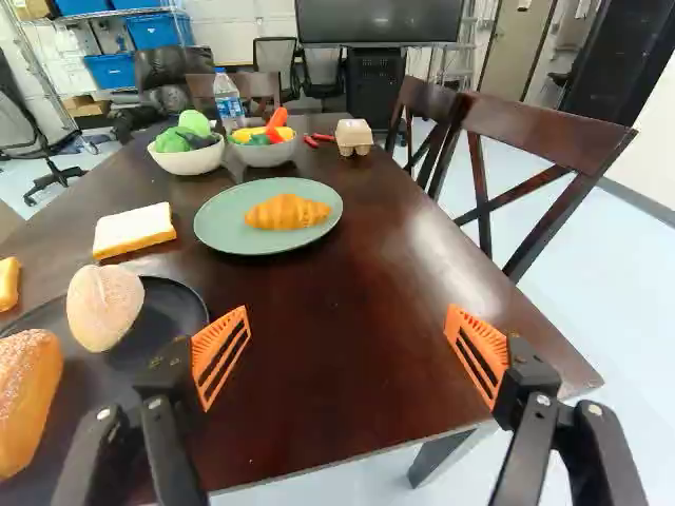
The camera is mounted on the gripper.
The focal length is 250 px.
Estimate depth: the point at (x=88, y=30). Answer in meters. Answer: 2.580
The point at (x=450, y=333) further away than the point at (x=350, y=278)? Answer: no
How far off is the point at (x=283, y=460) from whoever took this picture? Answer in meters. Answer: 0.192
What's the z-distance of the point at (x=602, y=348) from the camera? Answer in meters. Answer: 1.057
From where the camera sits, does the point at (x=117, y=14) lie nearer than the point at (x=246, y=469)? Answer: no
